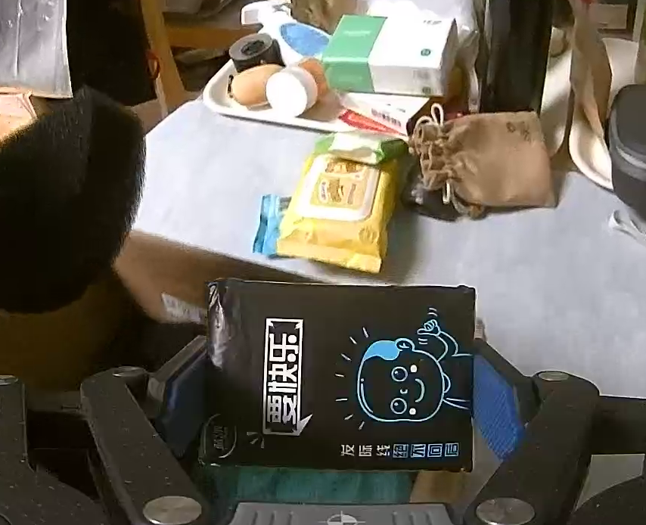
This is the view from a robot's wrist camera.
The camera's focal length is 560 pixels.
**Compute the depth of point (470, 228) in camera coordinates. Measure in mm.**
508 mm

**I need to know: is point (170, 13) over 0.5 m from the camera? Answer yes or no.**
Yes

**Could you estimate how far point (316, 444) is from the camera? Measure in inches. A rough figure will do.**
5 in

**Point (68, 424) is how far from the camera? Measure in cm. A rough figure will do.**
8 cm

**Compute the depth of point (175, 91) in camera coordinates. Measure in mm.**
996 mm

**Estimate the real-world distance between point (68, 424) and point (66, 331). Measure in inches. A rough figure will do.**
12 in

